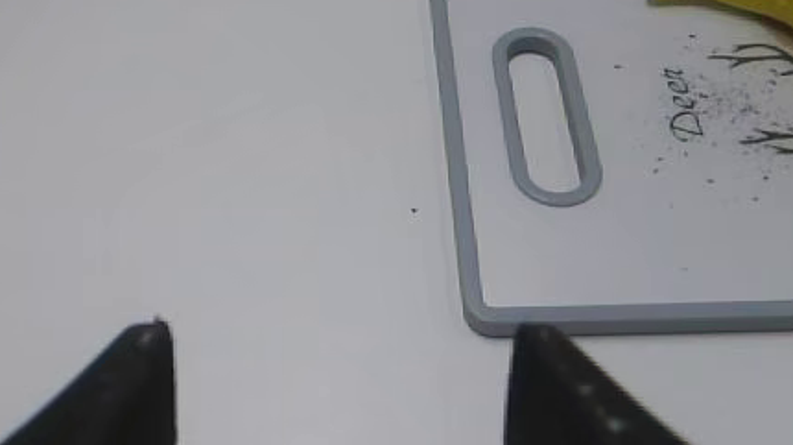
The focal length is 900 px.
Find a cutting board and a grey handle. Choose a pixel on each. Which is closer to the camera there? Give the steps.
Cutting board: pixel (670, 170), depth ≈ 41.2 cm
Grey handle: pixel (543, 41), depth ≈ 46.9 cm
Compare the depths: 41.2 < 46.9
Closer: cutting board
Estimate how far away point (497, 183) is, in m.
0.415
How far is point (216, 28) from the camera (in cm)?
49.9
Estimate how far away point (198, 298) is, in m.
0.393
